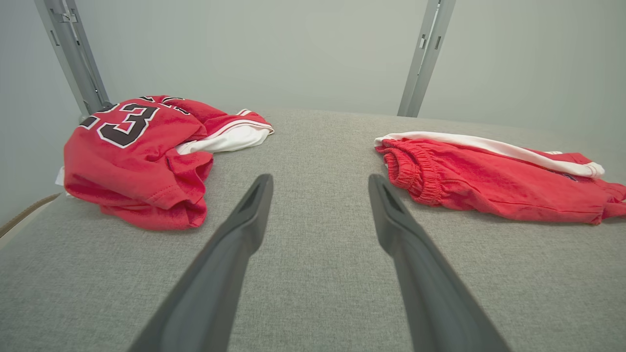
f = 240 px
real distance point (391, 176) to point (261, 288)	7.4 inches
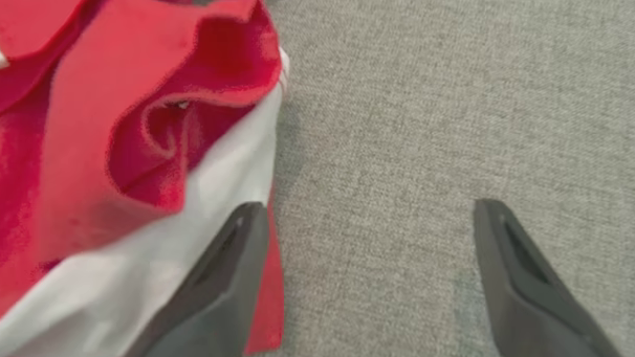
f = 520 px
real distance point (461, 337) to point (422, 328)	0.4 inches
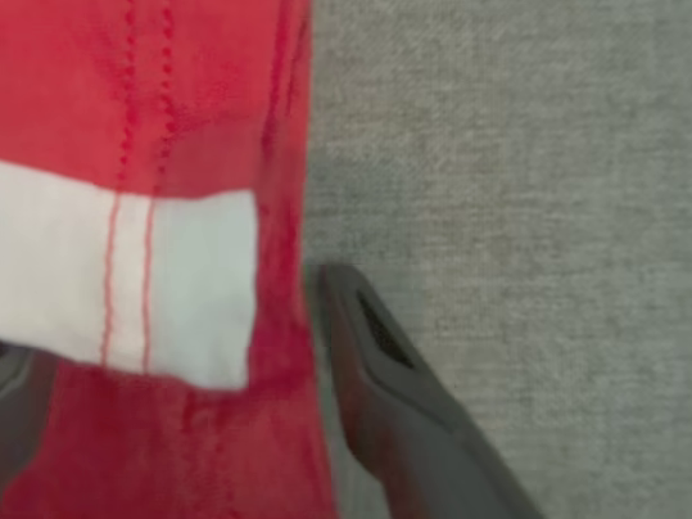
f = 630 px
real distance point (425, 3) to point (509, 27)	0.5 inches
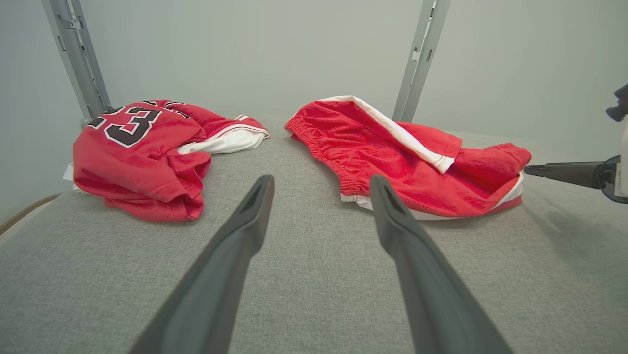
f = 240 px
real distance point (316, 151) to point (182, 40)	25.1 inches
